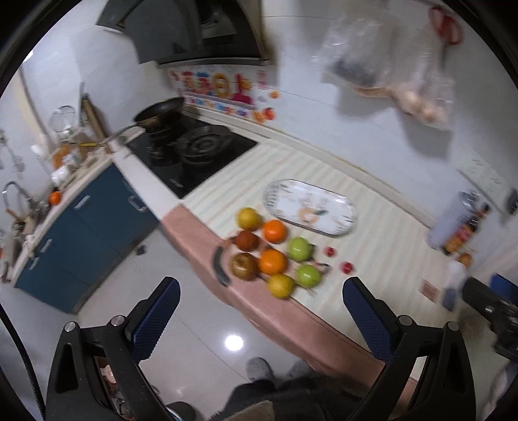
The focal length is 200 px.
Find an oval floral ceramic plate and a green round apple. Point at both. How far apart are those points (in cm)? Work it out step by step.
Oval floral ceramic plate: at (313, 208), depth ≈ 56.0 cm
Green round apple: at (308, 275), depth ≈ 41.1 cm
Offset in the image plane ≈ 16.2 cm
Depth offset = 56.0 - 41.1 = 14.9 cm
Straight-line distance = √(offset in the image plane² + depth offset²) = √(16.2² + 14.9²) = 22.0 cm
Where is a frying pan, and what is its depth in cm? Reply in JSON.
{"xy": [164, 113], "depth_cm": 76.5}
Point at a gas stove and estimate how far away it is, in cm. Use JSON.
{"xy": [182, 173], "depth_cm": 68.8}
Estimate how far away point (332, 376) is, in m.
0.322
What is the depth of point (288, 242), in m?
0.509
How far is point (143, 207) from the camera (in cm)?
125.7
